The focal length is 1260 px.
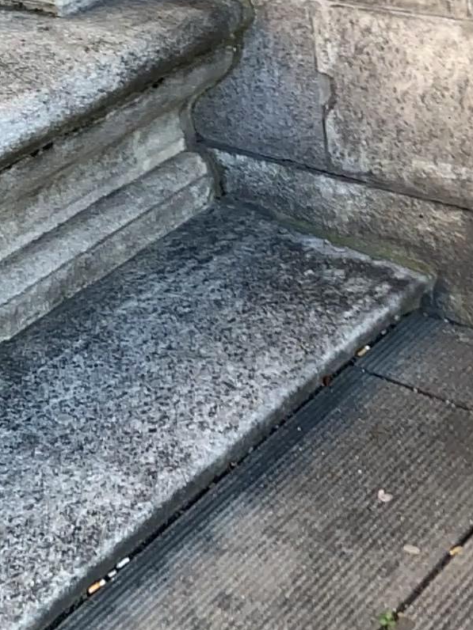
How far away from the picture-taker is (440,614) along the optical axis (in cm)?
204

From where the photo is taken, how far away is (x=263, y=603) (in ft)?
6.89

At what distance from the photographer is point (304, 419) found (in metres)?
2.46

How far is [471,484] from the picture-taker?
227 centimetres

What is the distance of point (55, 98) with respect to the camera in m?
2.30

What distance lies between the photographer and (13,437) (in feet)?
7.64

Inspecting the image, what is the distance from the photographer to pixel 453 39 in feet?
7.57

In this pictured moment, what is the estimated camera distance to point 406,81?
2439mm

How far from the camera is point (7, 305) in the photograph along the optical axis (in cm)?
256

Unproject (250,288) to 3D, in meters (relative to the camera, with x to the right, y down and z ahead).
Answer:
(0.03, -0.06, 2.67)
